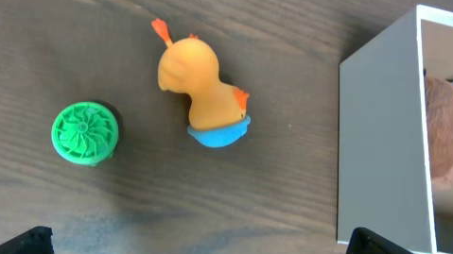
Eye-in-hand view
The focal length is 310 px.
After img = np.flipud(img), which side of the orange duck toy seen at (188, 67) is the green round toy seen at (85, 125) on, left or right?
Answer: left
Suppose a light puff of air blows the green round toy seen at (85, 125) slightly toward the camera's left. Do the green round toy seen at (85, 125) and the orange duck toy seen at (188, 67) end up closer together or further apart?
Answer: further apart
With y measured upward from the image's bottom edge, which of the green round toy seen at (85, 125) or the orange duck toy seen at (188, 67) comes first when sorting by y descending?
Answer: the orange duck toy
A scan reads the image's pixels row by row starting from the bottom. Which does it reach first, the green round toy seen at (85, 125) or the orange duck toy seen at (188, 67)?
Answer: the green round toy
